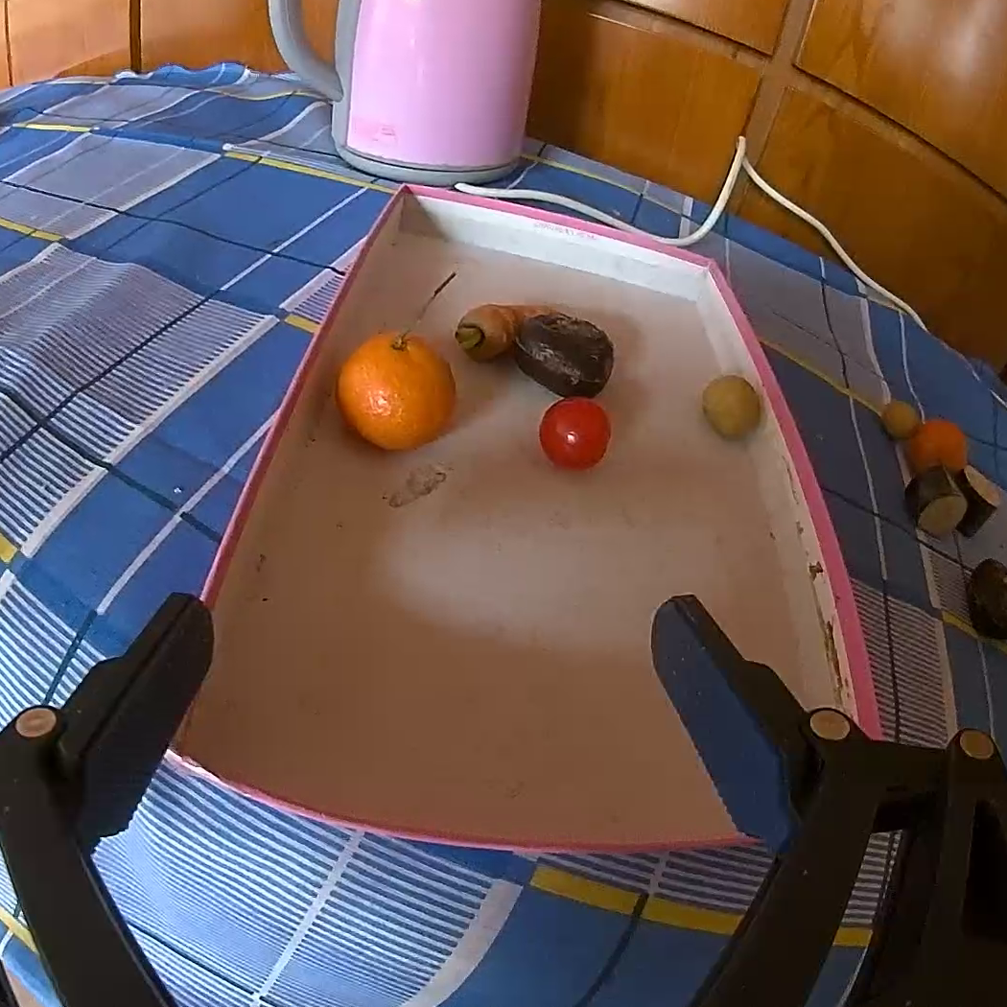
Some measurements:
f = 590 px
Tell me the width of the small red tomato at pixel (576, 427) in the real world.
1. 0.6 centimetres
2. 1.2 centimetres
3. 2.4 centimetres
3
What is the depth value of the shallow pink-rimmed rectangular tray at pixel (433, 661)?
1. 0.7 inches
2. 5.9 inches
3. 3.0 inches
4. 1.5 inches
2
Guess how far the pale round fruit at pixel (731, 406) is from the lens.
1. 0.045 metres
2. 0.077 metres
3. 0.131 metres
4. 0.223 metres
4
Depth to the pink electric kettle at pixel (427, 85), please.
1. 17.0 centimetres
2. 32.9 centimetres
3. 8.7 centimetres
2
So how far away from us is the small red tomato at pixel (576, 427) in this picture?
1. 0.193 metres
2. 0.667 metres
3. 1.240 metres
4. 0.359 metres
1
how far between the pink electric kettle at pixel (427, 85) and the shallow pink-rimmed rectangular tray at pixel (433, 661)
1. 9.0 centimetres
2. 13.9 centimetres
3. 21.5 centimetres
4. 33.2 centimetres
4
